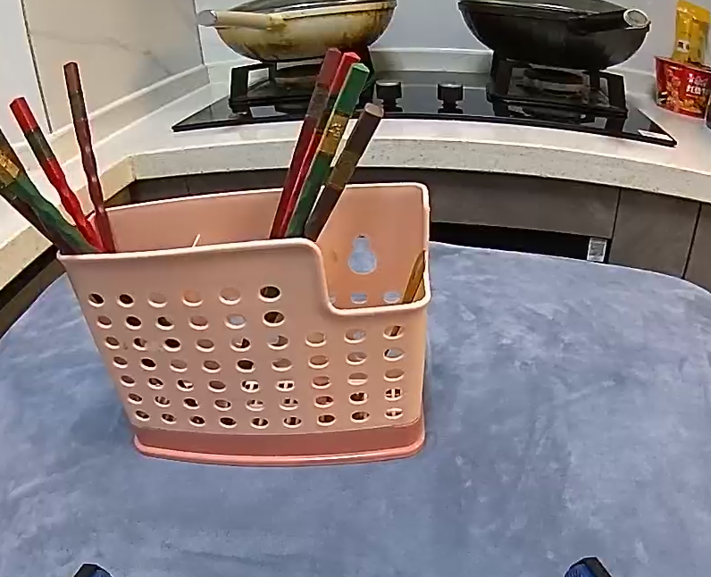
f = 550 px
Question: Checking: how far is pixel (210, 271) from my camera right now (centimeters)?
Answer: Pixel (210, 271) sits 24.8 centimeters from the camera.

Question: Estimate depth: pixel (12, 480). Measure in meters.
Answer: In this image, the depth of pixel (12, 480) is roughly 0.304 meters.

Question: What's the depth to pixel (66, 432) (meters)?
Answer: Pixel (66, 432) lies at roughly 0.343 meters from the camera.

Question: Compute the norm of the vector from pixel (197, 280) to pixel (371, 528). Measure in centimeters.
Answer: A straight line from pixel (197, 280) to pixel (371, 528) would be 15.5 centimeters long.

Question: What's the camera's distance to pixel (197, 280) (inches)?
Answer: Looking through the camera, pixel (197, 280) is about 9.9 inches away.

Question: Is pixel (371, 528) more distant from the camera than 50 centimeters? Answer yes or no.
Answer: no

